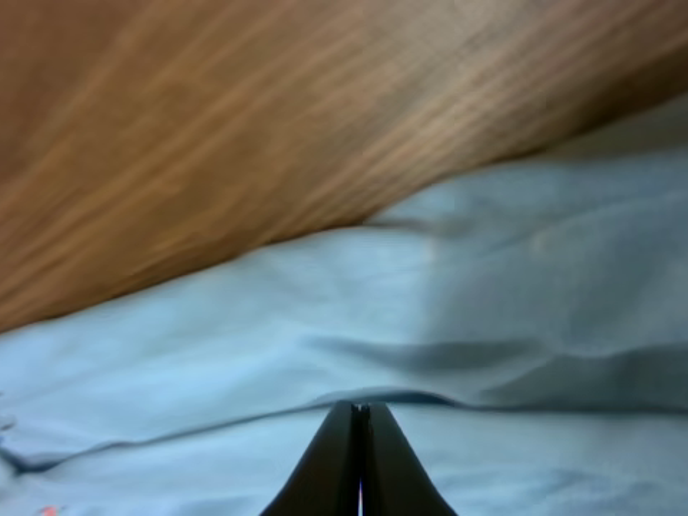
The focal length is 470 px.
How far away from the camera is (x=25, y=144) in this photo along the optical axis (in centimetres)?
21.1

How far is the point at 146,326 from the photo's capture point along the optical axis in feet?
0.745

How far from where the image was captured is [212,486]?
0.252 meters

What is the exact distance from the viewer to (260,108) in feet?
0.540

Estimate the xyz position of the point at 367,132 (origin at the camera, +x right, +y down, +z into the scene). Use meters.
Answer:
(0.008, -0.042, 0.155)

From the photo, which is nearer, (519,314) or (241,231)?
(519,314)

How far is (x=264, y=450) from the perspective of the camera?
0.749ft

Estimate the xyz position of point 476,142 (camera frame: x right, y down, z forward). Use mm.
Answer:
(42, -36, 144)

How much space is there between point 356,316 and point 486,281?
5.3 centimetres

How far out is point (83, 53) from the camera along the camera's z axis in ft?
0.595

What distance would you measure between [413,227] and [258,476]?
0.158m

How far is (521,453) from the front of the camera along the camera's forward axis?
18.3cm

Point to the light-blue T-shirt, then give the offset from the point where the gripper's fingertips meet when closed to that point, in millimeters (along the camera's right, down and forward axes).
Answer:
(549,287), offset (66, -25, 59)

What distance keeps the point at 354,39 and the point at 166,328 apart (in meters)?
0.155

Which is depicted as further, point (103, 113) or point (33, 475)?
point (33, 475)

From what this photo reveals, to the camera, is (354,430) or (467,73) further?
(467,73)

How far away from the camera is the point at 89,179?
0.674 ft

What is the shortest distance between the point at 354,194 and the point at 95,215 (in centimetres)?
12.6
